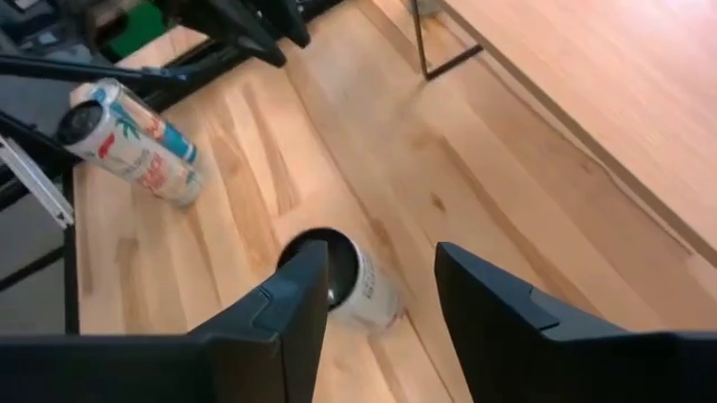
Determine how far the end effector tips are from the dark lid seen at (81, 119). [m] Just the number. 0.390
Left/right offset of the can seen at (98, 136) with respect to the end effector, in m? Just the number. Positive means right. -0.261
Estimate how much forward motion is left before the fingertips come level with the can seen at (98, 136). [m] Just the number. 0.254
